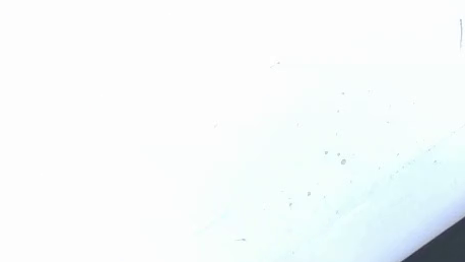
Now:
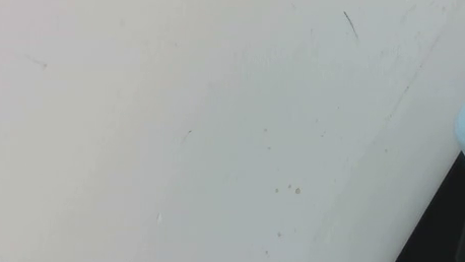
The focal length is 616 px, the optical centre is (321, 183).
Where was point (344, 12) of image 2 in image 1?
out of view
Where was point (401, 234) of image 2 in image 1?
[419, 244]
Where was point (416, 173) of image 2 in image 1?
[458, 195]
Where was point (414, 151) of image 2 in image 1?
out of view
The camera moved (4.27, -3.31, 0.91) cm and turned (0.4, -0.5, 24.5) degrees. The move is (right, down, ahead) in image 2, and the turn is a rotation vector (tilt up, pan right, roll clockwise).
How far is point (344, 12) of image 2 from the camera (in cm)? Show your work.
Same point in image 1: out of view, so can't triangulate
Estimated depth ≈ 53.3 cm
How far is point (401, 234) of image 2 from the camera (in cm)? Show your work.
Same point in image 1: (419, 244)
Lens distortion: small
Without the rotation = (419, 244) rotated by (-0.4, 0.5, -24.5) degrees = (442, 201)
Parallax in x = 442 - 401 = 41 px
Pixels from centre = 442 - 321 = 121 px
Depth = (focal length * move right - pixels from centre * move ahead) / parallax = (616 * 4.27 - 121 * 0.91) / 41 = (2630.32 - 110.11) / 41 = 2520.21 / 41 = 61.5 cm
